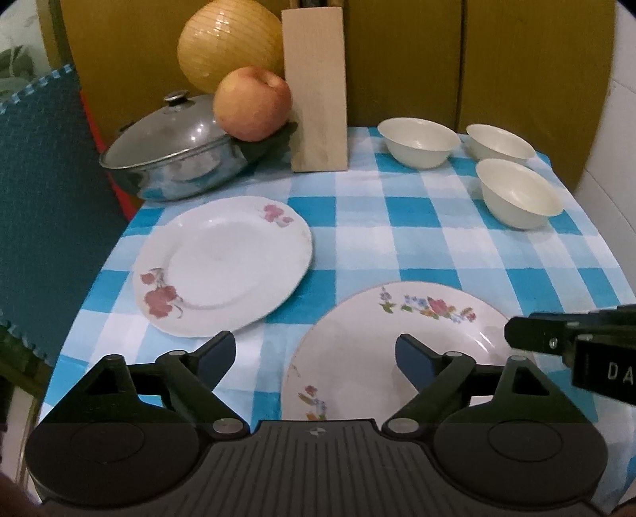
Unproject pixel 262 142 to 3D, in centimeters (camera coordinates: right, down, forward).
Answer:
(-5.7, -13.4, 29.1)

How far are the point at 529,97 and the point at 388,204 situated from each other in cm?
39.3

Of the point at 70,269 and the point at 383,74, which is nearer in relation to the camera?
the point at 383,74

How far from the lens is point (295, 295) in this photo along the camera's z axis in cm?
24.3

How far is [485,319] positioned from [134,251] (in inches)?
13.96

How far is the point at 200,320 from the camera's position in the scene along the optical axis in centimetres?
21.6

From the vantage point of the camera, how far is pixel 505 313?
216mm

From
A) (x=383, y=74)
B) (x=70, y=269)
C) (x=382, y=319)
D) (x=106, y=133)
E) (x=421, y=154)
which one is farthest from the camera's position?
(x=70, y=269)

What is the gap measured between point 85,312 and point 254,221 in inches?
8.29

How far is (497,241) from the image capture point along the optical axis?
0.893ft

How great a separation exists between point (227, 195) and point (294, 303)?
0.611 ft

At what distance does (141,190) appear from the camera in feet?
1.03

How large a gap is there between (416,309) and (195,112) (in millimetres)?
361

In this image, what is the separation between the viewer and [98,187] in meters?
0.62

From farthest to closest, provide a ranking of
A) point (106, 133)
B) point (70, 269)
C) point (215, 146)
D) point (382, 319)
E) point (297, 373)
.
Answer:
point (70, 269) > point (106, 133) > point (215, 146) > point (382, 319) > point (297, 373)

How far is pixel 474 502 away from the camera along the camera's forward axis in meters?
0.03

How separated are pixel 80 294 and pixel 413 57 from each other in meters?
0.89

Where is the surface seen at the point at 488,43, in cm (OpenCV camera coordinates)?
(27.9, -36.9, 31.6)

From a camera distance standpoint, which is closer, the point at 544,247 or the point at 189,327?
the point at 189,327

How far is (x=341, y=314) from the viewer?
210mm

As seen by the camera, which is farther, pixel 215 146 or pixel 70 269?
pixel 70 269

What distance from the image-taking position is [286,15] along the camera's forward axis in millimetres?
247

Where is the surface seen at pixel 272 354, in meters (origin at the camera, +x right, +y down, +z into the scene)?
(-0.032, 0.062, 0.210)
